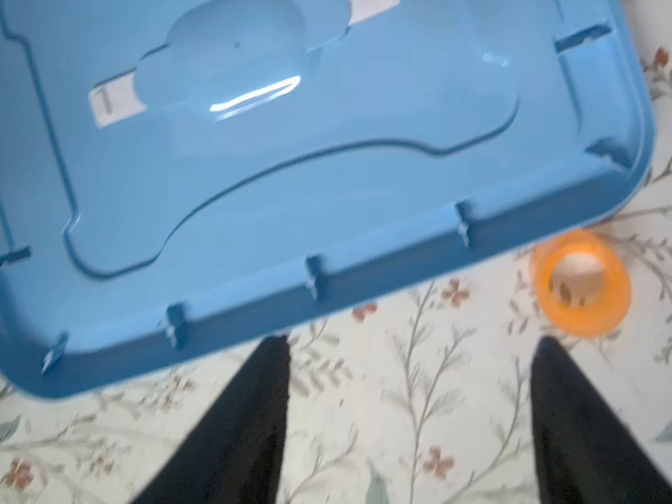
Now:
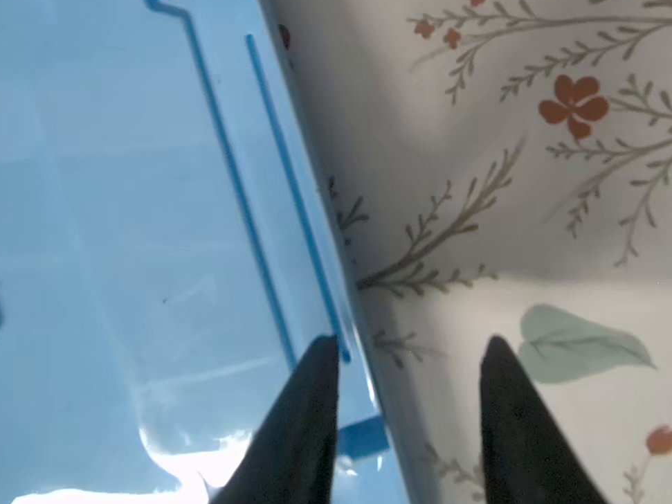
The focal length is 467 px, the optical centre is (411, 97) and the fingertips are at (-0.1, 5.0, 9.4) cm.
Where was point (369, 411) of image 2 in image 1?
[599, 20]
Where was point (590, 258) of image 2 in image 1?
out of view
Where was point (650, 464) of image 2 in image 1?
out of view
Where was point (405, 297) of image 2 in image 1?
out of view
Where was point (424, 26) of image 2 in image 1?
out of view
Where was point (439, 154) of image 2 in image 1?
out of view
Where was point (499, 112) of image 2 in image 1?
out of view
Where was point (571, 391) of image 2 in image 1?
out of view
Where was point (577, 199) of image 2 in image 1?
out of view
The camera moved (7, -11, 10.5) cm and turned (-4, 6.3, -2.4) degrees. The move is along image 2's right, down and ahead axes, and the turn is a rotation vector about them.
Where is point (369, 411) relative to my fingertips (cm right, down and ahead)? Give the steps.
Match in image 1: (599, 20)
Lens distortion: small
Corrected for the turn = (599, 20) rotated by (4, -6.3, 2.4) degrees = (547, -4)
Shift in y = -4 − 411 = -415 px
Pixels from centre = -4 − 97 = -101 px
Depth = (focal length × move down − pixels from centre × move ahead) / shift = (467 × (-11) − (-101) × 10.5) / (-415) = (-5137 − (-1060.5)) / (-415) = -4076.5 / (-415) = 9.8 cm
Right of the camera ≈ -0.9 cm
Down from the camera ≈ 6.2 cm
Offset = (right, down, depth) − fingertips = (-0.9, 6.2, 9.8) − (-0.1, 5.0, 9.4) = (-0.8, 1.2, 0.4) cm
Between the fingers? maybe
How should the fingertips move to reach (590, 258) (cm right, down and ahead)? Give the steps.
Match in image 1: out of view, so can't triangulate
Estimated depth ≈ 10.9 cm
Right of the camera ≈ 4.2 cm
Down from the camera ≈ 3.5 cm
Offset = (right, down, depth) − fingertips = (4.2, 3.5, 10.9) − (-0.1, 5.0, 9.4) = (4.3, -1.5, 1.5) cm
Between the fingers? no
